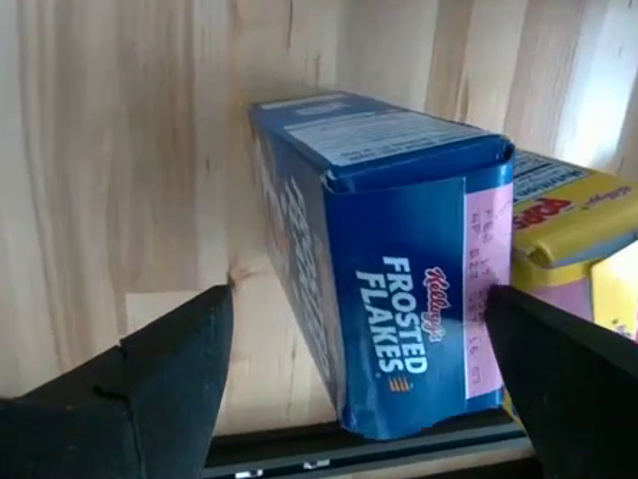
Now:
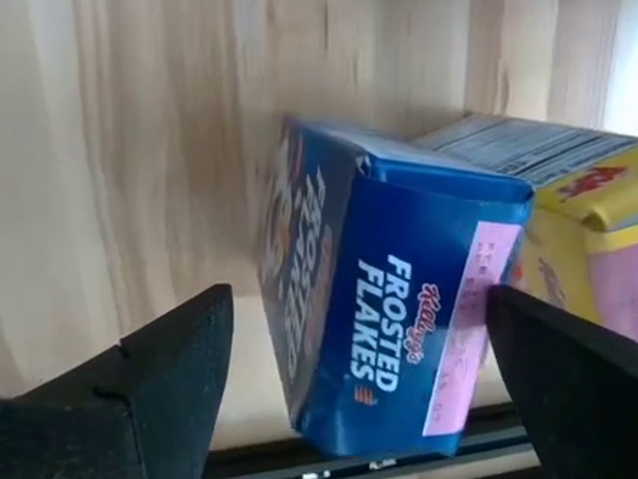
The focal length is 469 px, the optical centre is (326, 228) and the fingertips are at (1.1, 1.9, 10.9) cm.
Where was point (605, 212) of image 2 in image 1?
[550, 247]
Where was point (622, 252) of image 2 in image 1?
[565, 287]
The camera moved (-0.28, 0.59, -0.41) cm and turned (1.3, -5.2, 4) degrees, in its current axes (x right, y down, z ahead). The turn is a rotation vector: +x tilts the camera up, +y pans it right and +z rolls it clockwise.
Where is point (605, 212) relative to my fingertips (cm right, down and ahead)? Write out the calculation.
Same point in image 1: (550, 247)
Lens distortion: small
Without the rotation = (550, 247) rotated by (-1.3, 5.2, -4) degrees = (606, 241)
Disparity in y = 241 - 212 = 29 px
Pixels from centre = 241 - 228 = 13 px
Depth = (focal length * move down - pixels from centre * move ahead) / disparity = (469 * 0.59 - 13 * (-0.41)) / 29 = (276.71 - (-5.33)) / 29 = 282.04 / 29 = 9.7 cm
Right of the camera = (x - centre x) * depth / focal length = (605 - 326) * 9.7 / 469 = 5.8 cm
Down from the camera = (y - centre y) * depth / focal length = (212 - 228) * 9.7 / 469 = -0.3 cm
Offset = (right, down, depth) - fingertips = (5.8, -0.3, 9.7) - (1.1, 1.9, 10.9) = (4.7, -2.2, -1.2) cm
Would closing now pinch that exact spot? no
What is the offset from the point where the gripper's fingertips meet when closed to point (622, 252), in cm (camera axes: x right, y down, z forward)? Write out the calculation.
Same point in image 1: (565, 287)
Lens distortion: small
Without the rotation = (565, 287) rotated by (-1.3, 5.2, -4) degrees = (626, 282)
Disparity in y = 282 - 252 = 30 px
Pixels from centre = 282 - 228 = 54 px
Depth = (focal length * move down - pixels from centre * move ahead) / disparity = (469 * 0.59 - 54 * (-0.41)) / 30 = (276.71 - (-22.14)) / 30 = 298.85 / 30 = 10.0 cm
Right of the camera = (x - centre x) * depth / focal length = (622 - 326) * 10.0 / 469 = 6.3 cm
Down from the camera = (y - centre y) * depth / focal length = (252 - 228) * 10.0 / 469 = 0.5 cm
Offset = (right, down, depth) - fingertips = (6.3, 0.5, 10.0) - (1.1, 1.9, 10.9) = (5.2, -1.4, -0.9) cm
Would closing now pinch that exact spot? no
